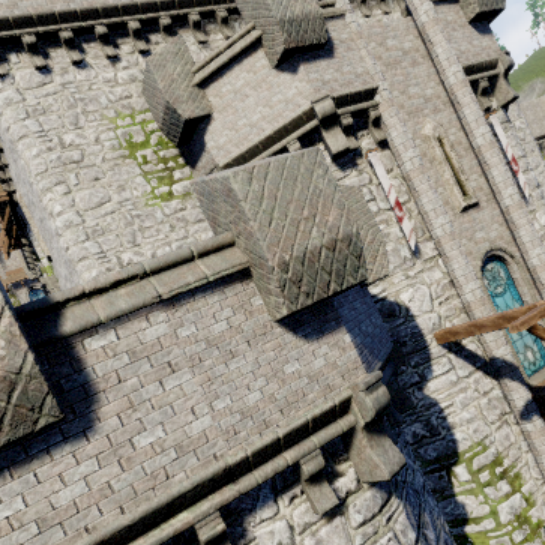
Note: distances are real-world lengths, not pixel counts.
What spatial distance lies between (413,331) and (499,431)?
3730 millimetres

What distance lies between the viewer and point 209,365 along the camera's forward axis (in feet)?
18.7

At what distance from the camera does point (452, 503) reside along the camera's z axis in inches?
479

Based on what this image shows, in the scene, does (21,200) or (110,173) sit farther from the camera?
(21,200)

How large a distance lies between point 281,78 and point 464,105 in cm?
567

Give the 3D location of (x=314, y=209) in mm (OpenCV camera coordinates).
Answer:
(534, -737, 6143)

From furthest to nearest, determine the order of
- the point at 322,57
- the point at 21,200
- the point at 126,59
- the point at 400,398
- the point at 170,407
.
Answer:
the point at 21,200, the point at 126,59, the point at 322,57, the point at 400,398, the point at 170,407

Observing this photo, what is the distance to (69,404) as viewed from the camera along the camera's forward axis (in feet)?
16.6

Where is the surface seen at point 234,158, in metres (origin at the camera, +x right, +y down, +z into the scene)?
(-0.97, -2.95, 13.66)

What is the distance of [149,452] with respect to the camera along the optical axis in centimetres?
515

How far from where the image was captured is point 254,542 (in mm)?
5672

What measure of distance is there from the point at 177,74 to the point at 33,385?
11.0m

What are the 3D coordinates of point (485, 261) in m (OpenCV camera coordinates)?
(6.36, -0.25, 14.27)

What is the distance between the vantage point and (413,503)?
7.33m

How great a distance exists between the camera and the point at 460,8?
52.4 feet

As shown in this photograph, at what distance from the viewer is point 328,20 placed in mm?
13743

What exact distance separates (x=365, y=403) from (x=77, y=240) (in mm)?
10296

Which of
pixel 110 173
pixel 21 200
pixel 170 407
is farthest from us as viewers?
pixel 21 200

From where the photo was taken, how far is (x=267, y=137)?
1334 cm

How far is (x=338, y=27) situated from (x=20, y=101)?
28.7 feet

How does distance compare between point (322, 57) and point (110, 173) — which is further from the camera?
point (110, 173)

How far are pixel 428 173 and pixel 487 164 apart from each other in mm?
2567
